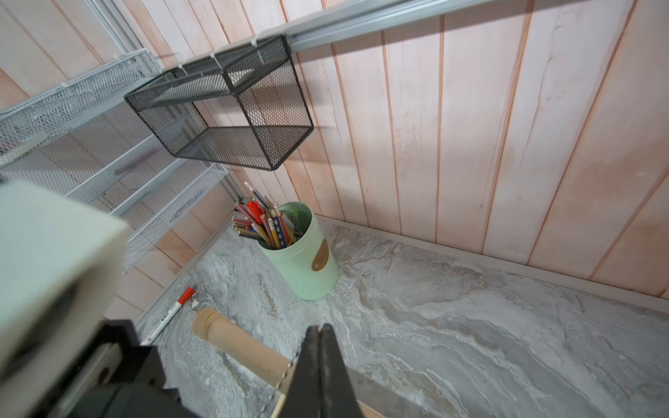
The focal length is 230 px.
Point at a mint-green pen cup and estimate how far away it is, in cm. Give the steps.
Location: (305, 263)
Endpoints: (277, 270), (323, 234)
Size in pixels = √((323 - 277)² + (270 - 234)²) = 58 px
Physical size ≈ 9.8 cm
Depth = focal length · physical size / size in pixels = 230 · 9.8 / 58 = 38.9 cm
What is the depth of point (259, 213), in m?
0.347
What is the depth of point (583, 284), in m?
0.339
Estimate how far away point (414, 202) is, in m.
0.438
